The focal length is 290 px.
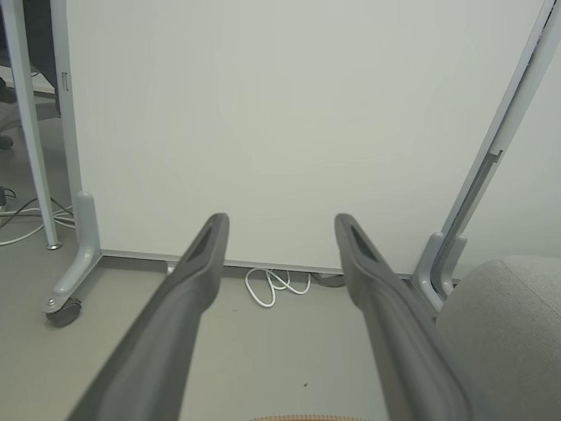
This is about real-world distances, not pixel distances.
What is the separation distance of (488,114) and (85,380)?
1.04 metres

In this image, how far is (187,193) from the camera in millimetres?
710

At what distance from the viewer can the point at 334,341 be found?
72.0 centimetres

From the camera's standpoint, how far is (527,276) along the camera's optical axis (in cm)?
49.2

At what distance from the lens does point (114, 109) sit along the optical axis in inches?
23.98

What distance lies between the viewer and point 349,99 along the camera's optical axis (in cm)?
62.3

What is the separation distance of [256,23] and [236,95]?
0.14 m

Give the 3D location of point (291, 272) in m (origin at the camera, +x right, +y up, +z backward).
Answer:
(0.037, -0.199, -0.925)

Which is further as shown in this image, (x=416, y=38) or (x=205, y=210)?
(x=205, y=210)

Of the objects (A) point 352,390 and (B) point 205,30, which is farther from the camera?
(A) point 352,390

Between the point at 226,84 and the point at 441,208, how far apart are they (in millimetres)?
646

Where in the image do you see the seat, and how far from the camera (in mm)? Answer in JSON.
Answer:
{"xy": [554, 328], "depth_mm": 405}

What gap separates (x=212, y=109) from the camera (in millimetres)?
619

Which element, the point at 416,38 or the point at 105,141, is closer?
the point at 416,38

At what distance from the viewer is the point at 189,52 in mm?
565

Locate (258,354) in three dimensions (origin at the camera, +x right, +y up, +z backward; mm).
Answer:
(-49, -329, -660)

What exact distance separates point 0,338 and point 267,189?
65.4cm

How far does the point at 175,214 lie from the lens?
2.417ft
